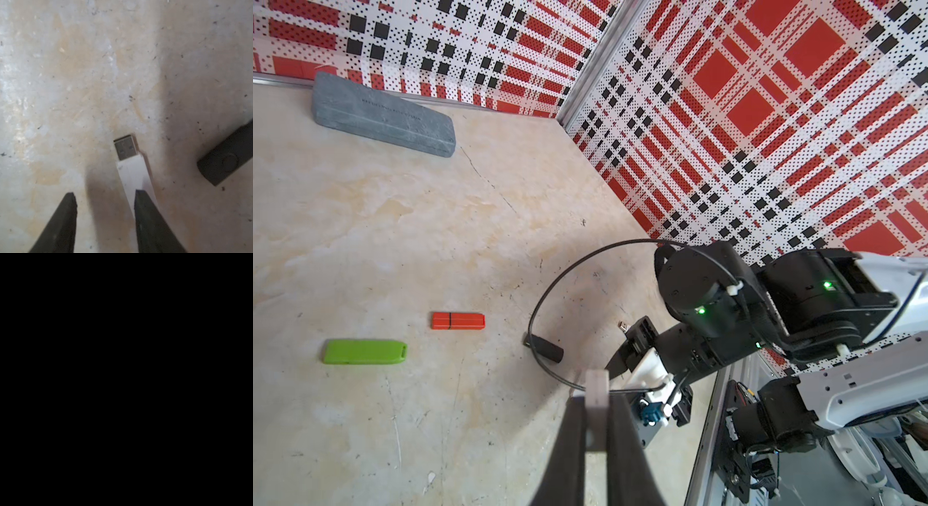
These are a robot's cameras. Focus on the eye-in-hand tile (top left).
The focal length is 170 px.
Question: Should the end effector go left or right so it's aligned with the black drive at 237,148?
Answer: Right.

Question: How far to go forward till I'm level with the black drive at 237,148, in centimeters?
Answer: 2.6 cm.

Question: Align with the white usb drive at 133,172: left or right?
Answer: Right.

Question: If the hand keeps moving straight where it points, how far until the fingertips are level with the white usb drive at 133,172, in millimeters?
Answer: 20 mm.

